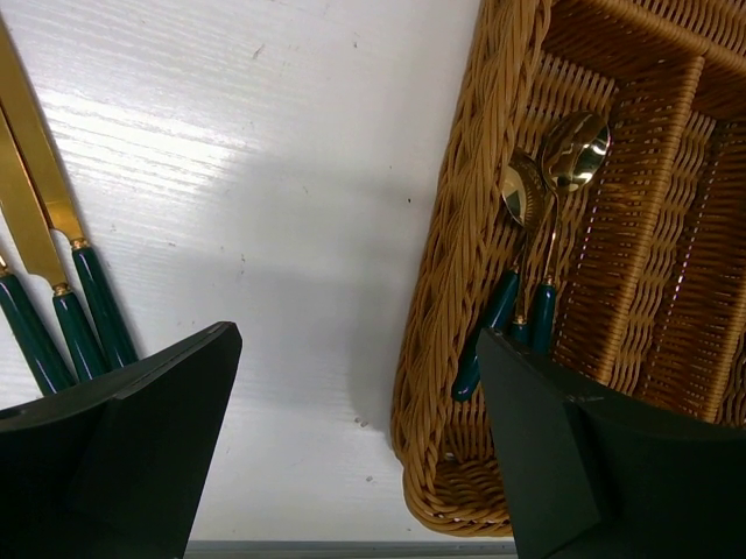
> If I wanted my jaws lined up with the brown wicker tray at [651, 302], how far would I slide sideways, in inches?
From here, 7.8 in to the right.
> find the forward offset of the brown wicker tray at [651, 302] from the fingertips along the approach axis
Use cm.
Still 10.9 cm.
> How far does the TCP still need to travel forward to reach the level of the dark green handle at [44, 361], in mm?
24 mm or so.
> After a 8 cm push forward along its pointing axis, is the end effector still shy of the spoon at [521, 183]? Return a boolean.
true
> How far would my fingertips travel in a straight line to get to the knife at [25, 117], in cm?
About 18.0 cm from the knife at [25, 117].
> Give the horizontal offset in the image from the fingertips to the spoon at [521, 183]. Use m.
0.090 m to the right, roughly.
